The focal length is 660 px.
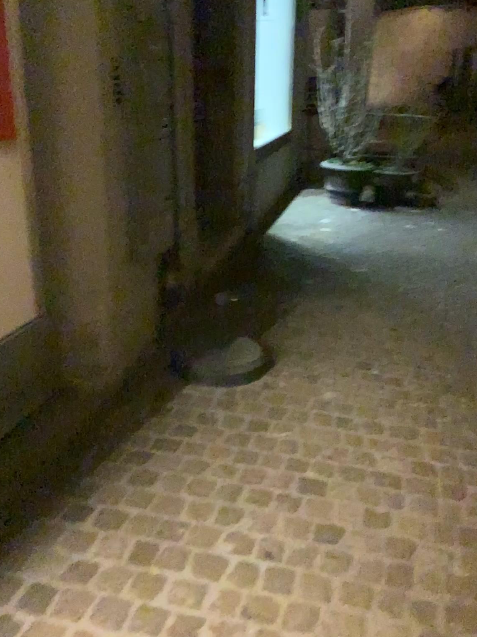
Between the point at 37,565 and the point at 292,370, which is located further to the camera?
the point at 292,370

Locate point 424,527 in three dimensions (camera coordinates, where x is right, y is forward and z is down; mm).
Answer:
(574, 2059, 646)

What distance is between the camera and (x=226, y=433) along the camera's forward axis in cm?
252

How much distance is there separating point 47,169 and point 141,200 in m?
0.43

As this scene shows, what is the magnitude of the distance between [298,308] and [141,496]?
74.0 inches

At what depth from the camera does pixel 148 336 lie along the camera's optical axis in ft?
9.86

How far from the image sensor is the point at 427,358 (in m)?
3.27

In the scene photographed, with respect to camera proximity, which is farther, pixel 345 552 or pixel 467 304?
pixel 467 304

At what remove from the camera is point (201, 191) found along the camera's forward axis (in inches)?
188

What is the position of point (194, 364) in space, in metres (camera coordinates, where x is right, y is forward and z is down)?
(-0.19, 2.95, 0.20)

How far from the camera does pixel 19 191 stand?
2.63 m

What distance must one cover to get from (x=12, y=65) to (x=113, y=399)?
1327 millimetres

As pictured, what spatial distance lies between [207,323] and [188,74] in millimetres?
1270

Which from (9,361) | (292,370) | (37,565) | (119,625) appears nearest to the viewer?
(119,625)

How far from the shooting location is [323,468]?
7.64ft

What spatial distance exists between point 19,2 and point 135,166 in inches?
28.2

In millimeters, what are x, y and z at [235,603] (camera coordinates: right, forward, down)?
(-6, 1743, 735)

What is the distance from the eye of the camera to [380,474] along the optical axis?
2310 mm

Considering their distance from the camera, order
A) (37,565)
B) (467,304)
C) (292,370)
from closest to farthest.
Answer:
(37,565) < (292,370) < (467,304)

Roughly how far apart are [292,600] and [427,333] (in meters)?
2.13

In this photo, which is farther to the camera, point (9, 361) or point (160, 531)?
point (9, 361)

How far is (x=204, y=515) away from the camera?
2075mm

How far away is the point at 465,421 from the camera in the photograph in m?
2.68
